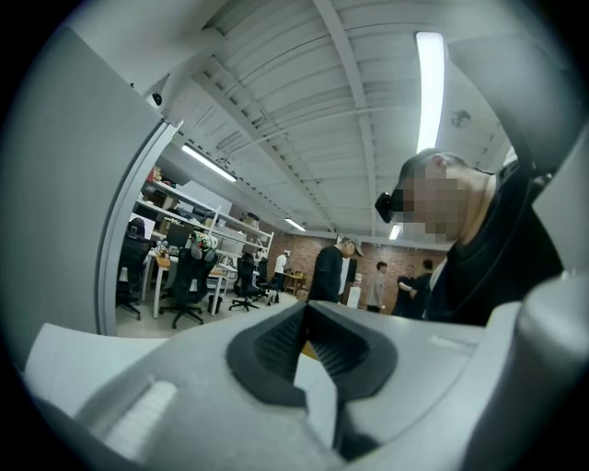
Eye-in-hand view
The difference in camera distance, pixel (x=248, y=163) minus pixel (x=288, y=141), is 0.70 meters.
Along the camera's viewing axis, pixel (x=303, y=106) is 1.24 meters out.
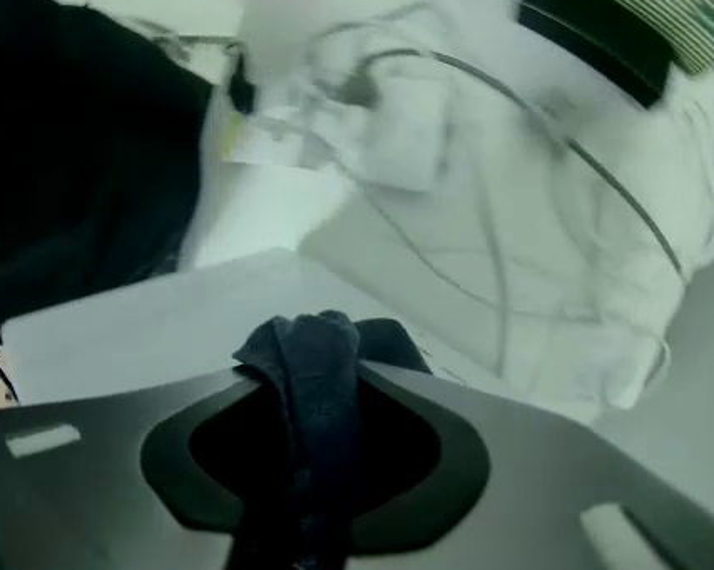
The difference in camera distance, pixel (x=423, y=251) minus pixel (x=452, y=167), is 0.03 meters.
Along the camera's viewing axis, pixel (x=336, y=186) is 0.25 meters out.
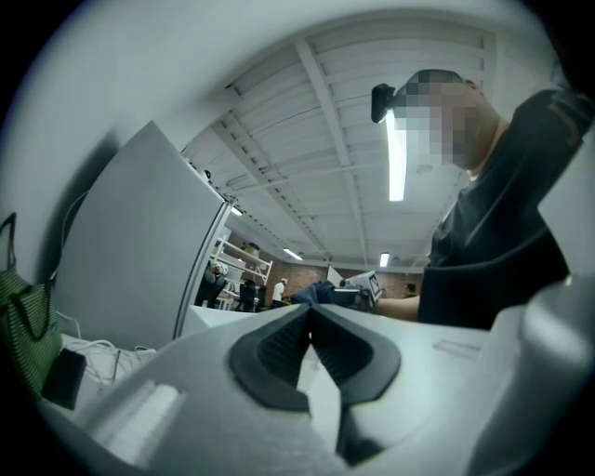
The difference in camera distance, pixel (x=256, y=226) minus pixel (x=326, y=129), is 2.72 meters.
Along the camera's viewing axis, pixel (x=344, y=172) is 1.74 meters out.
